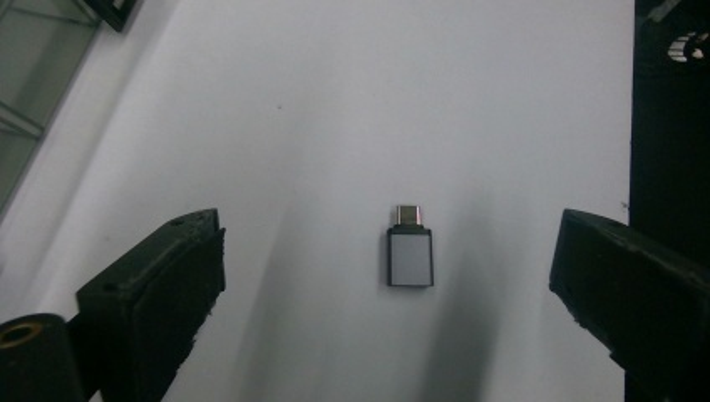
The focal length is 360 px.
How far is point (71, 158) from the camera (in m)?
0.128
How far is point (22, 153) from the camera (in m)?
0.121
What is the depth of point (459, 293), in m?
0.121
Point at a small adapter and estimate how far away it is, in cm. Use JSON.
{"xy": [409, 255], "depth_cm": 11.8}
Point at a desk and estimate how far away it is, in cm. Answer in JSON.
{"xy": [469, 101], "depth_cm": 14.0}
